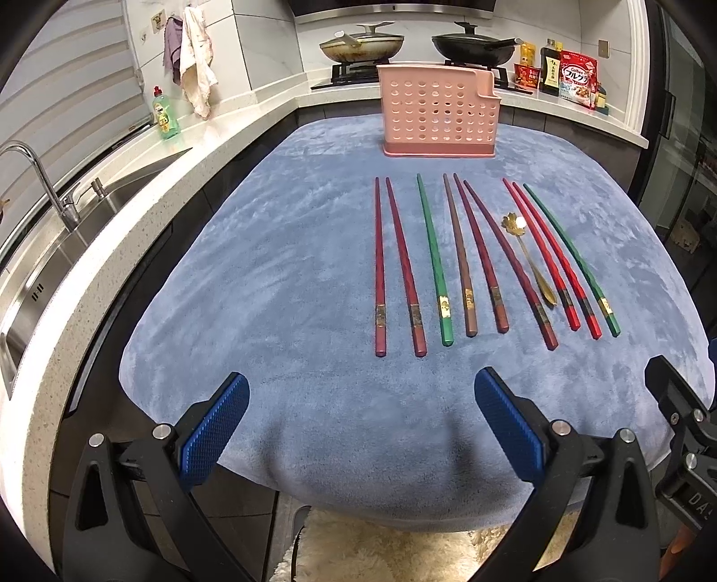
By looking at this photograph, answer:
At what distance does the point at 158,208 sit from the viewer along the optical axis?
0.936 ft

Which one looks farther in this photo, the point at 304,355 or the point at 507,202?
the point at 507,202

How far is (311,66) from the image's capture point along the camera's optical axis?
1009 millimetres

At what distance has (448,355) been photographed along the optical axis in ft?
0.579

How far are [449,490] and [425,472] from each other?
0.019 metres

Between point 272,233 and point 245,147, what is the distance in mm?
332

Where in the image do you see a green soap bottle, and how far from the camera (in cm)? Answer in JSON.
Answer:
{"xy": [165, 117], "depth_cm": 65.2}

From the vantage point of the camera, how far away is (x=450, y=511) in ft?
0.368

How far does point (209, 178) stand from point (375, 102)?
0.556 metres

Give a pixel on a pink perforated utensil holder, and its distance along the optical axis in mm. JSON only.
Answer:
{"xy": [438, 117], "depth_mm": 330}

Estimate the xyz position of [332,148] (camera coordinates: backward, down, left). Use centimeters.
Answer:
(-43.3, -24.7, 4.7)

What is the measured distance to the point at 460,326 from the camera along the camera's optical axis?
190mm

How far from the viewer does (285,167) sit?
1.320ft

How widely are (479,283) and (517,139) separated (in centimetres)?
43.9

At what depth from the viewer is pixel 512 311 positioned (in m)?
0.192

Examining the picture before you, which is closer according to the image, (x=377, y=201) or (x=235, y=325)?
(x=235, y=325)

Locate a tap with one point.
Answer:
(41, 179)

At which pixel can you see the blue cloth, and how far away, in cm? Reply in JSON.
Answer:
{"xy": [278, 278], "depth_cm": 23.8}

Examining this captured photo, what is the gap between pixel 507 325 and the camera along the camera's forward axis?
0.179 meters

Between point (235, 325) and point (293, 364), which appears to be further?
point (235, 325)

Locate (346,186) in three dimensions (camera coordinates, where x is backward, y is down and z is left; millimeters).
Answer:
(-329, -130, 17)
